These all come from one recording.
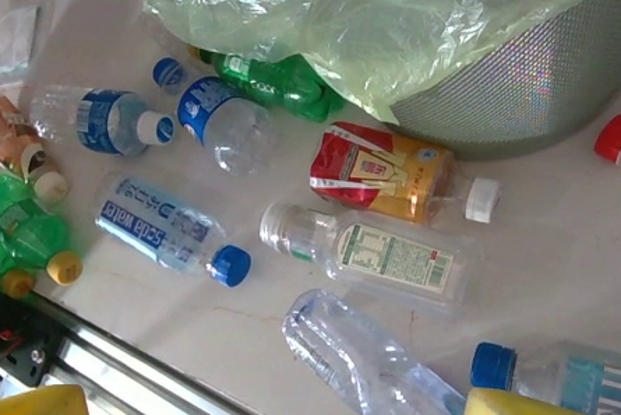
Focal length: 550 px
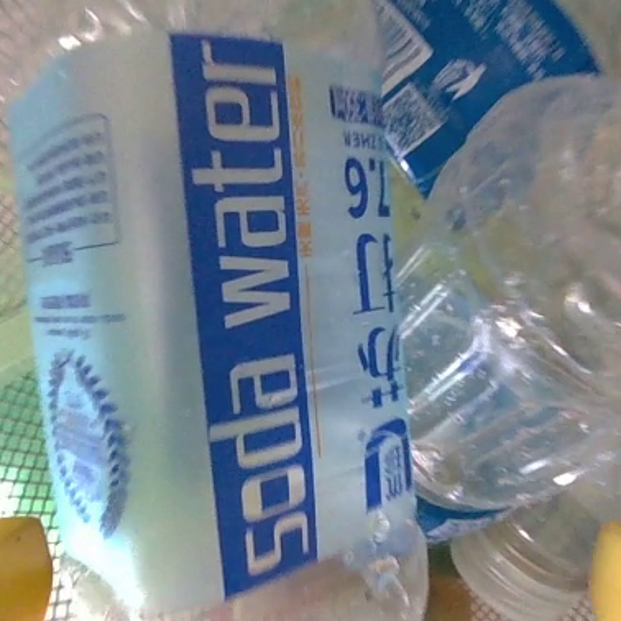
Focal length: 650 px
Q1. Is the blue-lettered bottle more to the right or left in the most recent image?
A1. Left.

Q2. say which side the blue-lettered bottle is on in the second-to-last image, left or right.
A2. Left.

